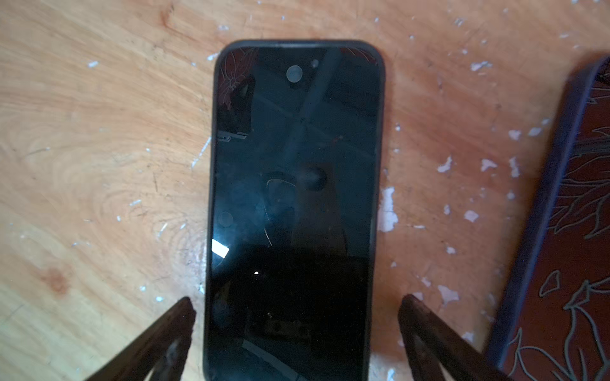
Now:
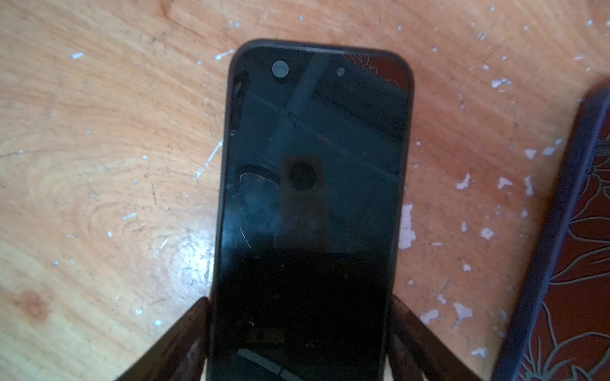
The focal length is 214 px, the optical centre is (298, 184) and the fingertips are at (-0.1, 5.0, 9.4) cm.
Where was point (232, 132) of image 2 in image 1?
[219, 124]
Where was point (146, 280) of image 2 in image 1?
[149, 259]
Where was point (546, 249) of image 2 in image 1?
[533, 232]
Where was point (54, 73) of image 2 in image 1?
[74, 80]
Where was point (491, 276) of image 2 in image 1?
[477, 259]
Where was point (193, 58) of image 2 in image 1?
[188, 60]
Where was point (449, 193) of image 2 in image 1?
[430, 176]
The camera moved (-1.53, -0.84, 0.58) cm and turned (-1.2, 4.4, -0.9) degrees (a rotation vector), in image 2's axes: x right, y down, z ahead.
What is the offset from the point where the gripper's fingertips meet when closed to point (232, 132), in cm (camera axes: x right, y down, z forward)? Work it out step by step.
In image 1: (219, 124)
Lens distortion: small
With the camera's turn undone = (219, 124) rotated by (1.2, -4.4, 0.9) degrees = (200, 116)
Disparity in x = 200 - 232 = -32 px
Pixels from centre = 200 - 298 = -98 px
Depth = (focal length * move right - pixels from centre * move ahead) / disparity = (214 * (-1.53) - (-98) * 0.58) / (-32) = (-327.42 - (-56.84)) / (-32) = -270.58 / (-32) = 8.5 cm
Right of the camera ≈ -2.6 cm
Down from the camera ≈ -1.9 cm
Offset = (right, down, depth) - fingertips = (-2.6, -1.9, 8.5) - (-0.1, 5.0, 9.4) = (-2.5, -6.9, -0.9) cm
Would the fingertips close on that exact spot? no
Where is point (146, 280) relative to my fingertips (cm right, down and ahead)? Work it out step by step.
In image 1: (149, 259)
Lens distortion: small
With the camera's turn undone = (149, 259) rotated by (1.2, -4.4, 0.9) degrees = (123, 256)
Disparity in y = 256 - 280 = -24 px
Pixels from centre = 256 - 184 = 72 px
Depth = (focal length * move down - pixels from centre * move ahead) / disparity = (214 * (-0.84) - 72 * 0.58) / (-24) = (-179.76 - 41.76) / (-24) = -221.52 / (-24) = 9.2 cm
Right of the camera ≈ -6.5 cm
Down from the camera ≈ 3.9 cm
Offset = (right, down, depth) - fingertips = (-6.5, 3.9, 9.2) - (-0.1, 5.0, 9.4) = (-6.4, -1.1, -0.2) cm
Would the fingertips close on that exact spot? no
